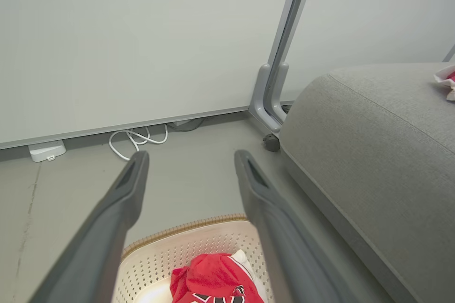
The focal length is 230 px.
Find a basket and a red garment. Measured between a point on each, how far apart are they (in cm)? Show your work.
Basket: at (164, 252), depth ~ 39.1 cm
Red garment: at (212, 286), depth ~ 36.3 cm
Offset across the image ~ 9.1 cm
Depth offset = 39.1 - 36.3 = 2.8 cm
Total distance = sqrt(offset across the image**2 + depth offset**2) = sqrt(9.1**2 + 2.8**2) = 9.5 cm
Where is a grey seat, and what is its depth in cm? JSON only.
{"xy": [391, 148], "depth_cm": 37.4}
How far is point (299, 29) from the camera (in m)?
0.725
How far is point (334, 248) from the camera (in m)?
0.539
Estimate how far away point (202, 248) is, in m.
0.433
